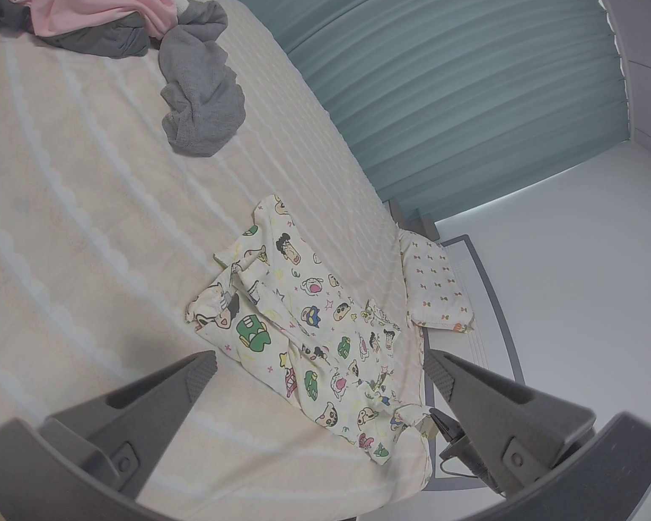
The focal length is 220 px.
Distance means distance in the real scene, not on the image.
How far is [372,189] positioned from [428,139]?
59.7 centimetres

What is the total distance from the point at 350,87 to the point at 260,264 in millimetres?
1424

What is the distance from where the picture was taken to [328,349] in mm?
402

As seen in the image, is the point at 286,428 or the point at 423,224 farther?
the point at 423,224

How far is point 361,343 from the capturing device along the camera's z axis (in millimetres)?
509

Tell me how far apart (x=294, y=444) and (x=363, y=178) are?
1190mm

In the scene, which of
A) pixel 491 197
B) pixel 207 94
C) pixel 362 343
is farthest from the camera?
pixel 491 197

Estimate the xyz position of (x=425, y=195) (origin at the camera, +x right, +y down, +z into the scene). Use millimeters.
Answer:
(805, -514, 1630)

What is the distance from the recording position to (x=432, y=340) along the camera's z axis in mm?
1130

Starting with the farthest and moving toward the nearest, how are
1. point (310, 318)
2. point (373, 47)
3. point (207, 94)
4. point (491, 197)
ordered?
point (491, 197), point (373, 47), point (310, 318), point (207, 94)

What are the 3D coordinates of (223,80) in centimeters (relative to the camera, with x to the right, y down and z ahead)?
(-18.1, -31.8, 29.2)

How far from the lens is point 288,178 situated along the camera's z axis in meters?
0.490

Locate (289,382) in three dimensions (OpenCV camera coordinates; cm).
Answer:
(-5.0, 17.2, 28.6)

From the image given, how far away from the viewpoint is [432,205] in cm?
168.6

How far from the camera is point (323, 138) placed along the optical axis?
831mm

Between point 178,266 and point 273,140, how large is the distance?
1.332 ft

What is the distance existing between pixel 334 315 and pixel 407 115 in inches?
55.28

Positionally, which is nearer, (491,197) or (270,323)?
(270,323)

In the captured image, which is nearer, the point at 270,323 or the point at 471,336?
the point at 270,323

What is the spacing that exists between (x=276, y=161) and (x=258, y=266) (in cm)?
31.9

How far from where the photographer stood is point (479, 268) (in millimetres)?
1246

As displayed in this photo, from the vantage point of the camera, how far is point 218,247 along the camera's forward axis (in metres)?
0.279

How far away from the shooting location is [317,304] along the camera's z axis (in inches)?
16.55
